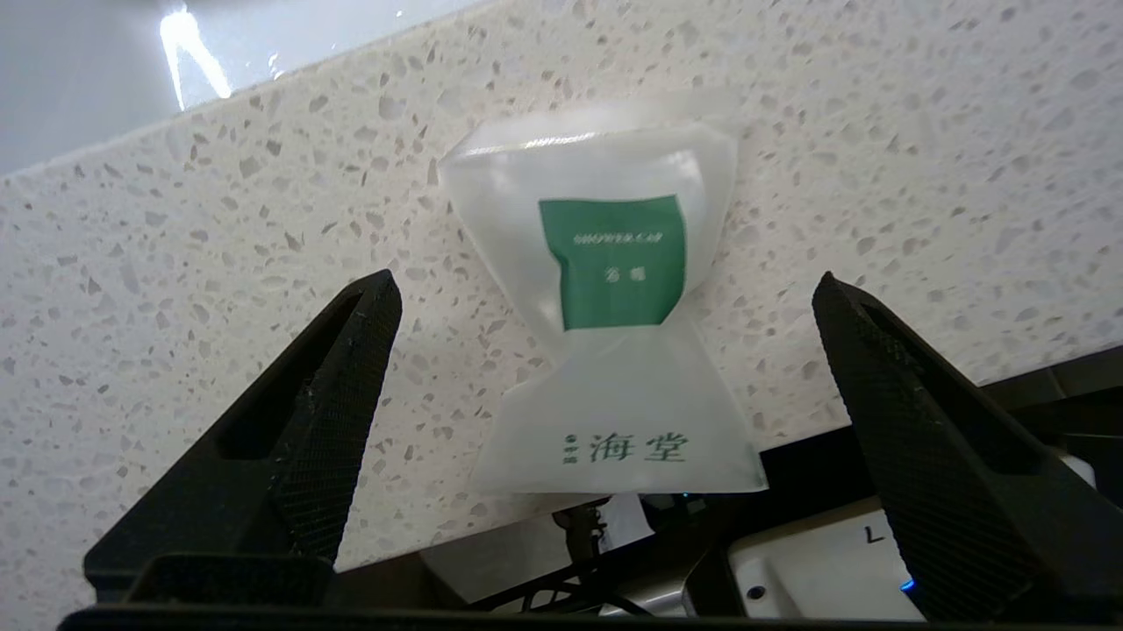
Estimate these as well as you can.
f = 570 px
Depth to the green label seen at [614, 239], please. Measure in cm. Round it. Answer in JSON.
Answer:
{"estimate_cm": 11}
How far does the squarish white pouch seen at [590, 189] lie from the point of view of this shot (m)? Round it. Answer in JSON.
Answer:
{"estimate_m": 0.11}
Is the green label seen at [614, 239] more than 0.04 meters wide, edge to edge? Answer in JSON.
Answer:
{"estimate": false}
